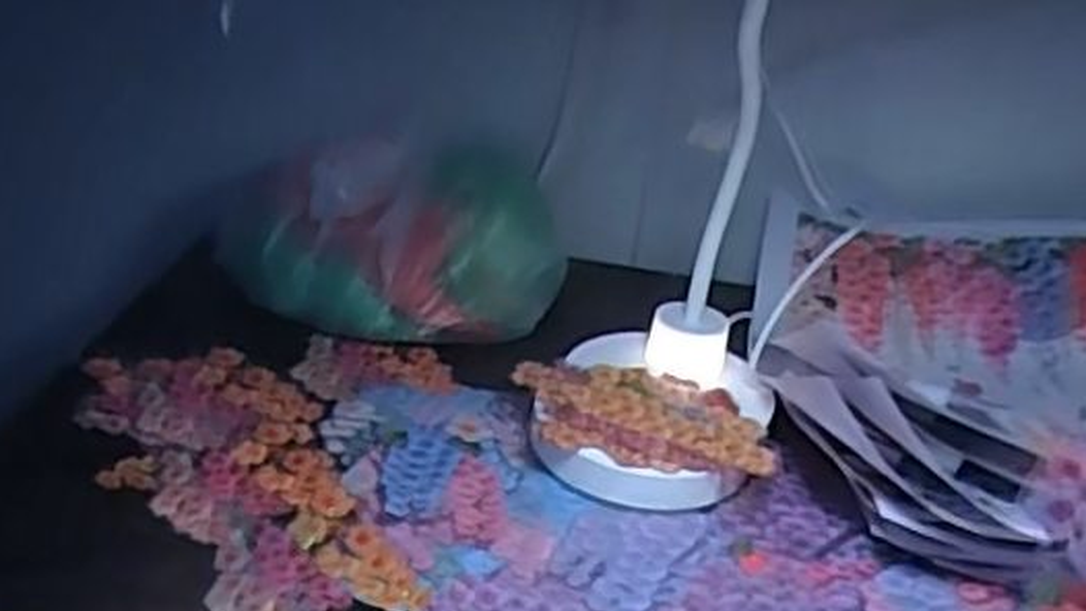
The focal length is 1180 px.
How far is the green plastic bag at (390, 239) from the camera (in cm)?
73.3
